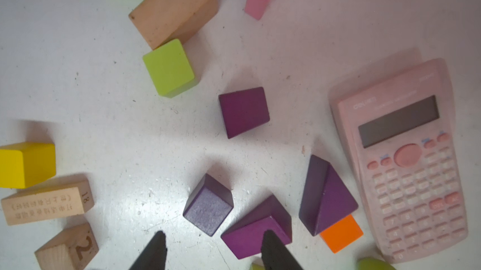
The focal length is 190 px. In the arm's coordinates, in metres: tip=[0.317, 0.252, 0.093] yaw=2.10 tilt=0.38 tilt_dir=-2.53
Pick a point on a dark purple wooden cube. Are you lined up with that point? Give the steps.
Dark purple wooden cube: pixel (210, 202)
Spot straight below the gripper: (216, 197)
Error right in the image ≈ -0.005 m
Error up in the image ≈ -0.005 m
Image right, in the arm's axes = (cos(yaw), sin(yaw)) = (cos(2.10), sin(2.10)) = (-0.505, 0.863)
Image up, in the arm's axes = (-sin(yaw), cos(yaw)) = (-0.863, -0.505)
Move = error right * image right + error up * image up = -0.005 * (-0.505, 0.863) + (-0.005) * (-0.863, -0.505) = (0.007, -0.002) m
New position = tip + move = (0.317, 0.252) + (0.007, -0.002) = (0.324, 0.250) m
Distance to move = sqrt(0.007^2 + (-0.002)^2) = 0.007 m
Lined up (within 0.02 m)? 0.007 < 0.02, so yes
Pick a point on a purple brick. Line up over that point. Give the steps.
Purple brick: pixel (244, 104)
Spot straight below the gripper: (216, 197)
Error right in the image ≈ 0.020 m
Error up in the image ≈ 0.067 m
Image right, in the arm's axes = (cos(yaw), sin(yaw)) = (cos(2.10), sin(2.10)) = (-0.505, 0.863)
Image up, in the arm's axes = (-sin(yaw), cos(yaw)) = (-0.863, -0.505)
Move = error right * image right + error up * image up = 0.020 * (-0.505, 0.863) + 0.067 * (-0.863, -0.505) = (-0.068, -0.017) m
New position = tip + move = (0.317, 0.252) + (-0.068, -0.017) = (0.249, 0.235) m
Distance to move = sqrt((-0.068)^2 + (-0.017)^2) = 0.070 m
Lined up to begin with (within 0.02 m)? 0.070 >= 0.02, so no
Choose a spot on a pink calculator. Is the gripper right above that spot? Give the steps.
Pink calculator: pixel (395, 117)
Spot straight below the gripper: (216, 197)
Error right in the image ≈ 0.142 m
Error up in the image ≈ 0.060 m
Image right, in the arm's axes = (cos(yaw), sin(yaw)) = (cos(2.10), sin(2.10)) = (-0.505, 0.863)
Image up, in the arm's axes = (-sin(yaw), cos(yaw)) = (-0.863, -0.505)
Move = error right * image right + error up * image up = 0.142 * (-0.505, 0.863) + 0.060 * (-0.863, -0.505) = (-0.123, 0.092) m
New position = tip + move = (0.317, 0.252) + (-0.123, 0.092) = (0.194, 0.344) m
Distance to move = sqrt((-0.123)^2 + 0.092^2) = 0.154 m
Lined up (within 0.02 m)? 0.154 >= 0.02, so no
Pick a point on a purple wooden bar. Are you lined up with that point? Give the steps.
Purple wooden bar: pixel (328, 201)
Spot straight below the gripper: (216, 197)
Error right in the image ≈ 0.087 m
Error up in the image ≈ -0.002 m
Image right, in the arm's axes = (cos(yaw), sin(yaw)) = (cos(2.10), sin(2.10)) = (-0.505, 0.863)
Image up, in the arm's axes = (-sin(yaw), cos(yaw)) = (-0.863, -0.505)
Move = error right * image right + error up * image up = 0.087 * (-0.505, 0.863) + (-0.002) * (-0.863, -0.505) = (-0.042, 0.076) m
New position = tip + move = (0.317, 0.252) + (-0.042, 0.076) = (0.275, 0.328) m
Distance to move = sqrt((-0.042)^2 + 0.076^2) = 0.087 m
Lined up (within 0.02 m)? 0.087 >= 0.02, so no
